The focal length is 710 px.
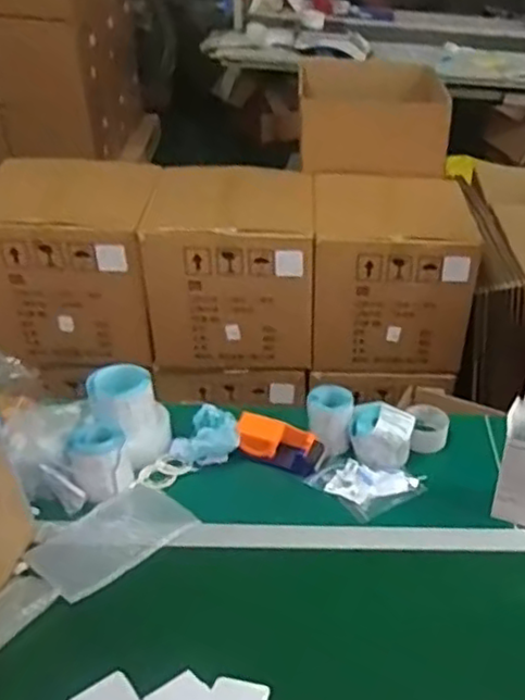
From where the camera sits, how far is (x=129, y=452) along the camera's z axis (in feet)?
3.81

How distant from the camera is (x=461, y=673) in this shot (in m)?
0.76

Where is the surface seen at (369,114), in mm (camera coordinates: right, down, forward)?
(296, -625, 1984)

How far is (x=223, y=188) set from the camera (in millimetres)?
1733

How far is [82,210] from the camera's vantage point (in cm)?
167.3

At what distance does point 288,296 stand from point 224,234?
20.2 centimetres

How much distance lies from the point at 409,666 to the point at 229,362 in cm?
114.7

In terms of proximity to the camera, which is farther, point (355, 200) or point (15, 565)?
point (355, 200)

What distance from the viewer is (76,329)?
181.4 cm

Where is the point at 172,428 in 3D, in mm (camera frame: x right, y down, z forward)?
(-150, 138, 1252)

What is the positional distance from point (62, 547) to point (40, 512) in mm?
85

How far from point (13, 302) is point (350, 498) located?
1.03 metres

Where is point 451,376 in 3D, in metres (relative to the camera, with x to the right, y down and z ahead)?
(0.493, 0.068, 1.805)

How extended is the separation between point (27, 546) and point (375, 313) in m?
0.98

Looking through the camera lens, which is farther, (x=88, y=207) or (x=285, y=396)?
(x=285, y=396)

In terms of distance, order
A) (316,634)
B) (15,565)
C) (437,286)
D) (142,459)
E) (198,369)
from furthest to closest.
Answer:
(198,369), (437,286), (142,459), (15,565), (316,634)

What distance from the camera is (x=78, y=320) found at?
5.883ft

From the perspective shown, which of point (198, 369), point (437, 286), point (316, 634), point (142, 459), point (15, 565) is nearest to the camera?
point (316, 634)

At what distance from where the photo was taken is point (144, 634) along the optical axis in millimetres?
883

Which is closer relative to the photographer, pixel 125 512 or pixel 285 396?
pixel 125 512

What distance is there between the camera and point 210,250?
66.02 inches

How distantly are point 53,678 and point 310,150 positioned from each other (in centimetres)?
145.1

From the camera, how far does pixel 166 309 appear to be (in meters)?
1.76
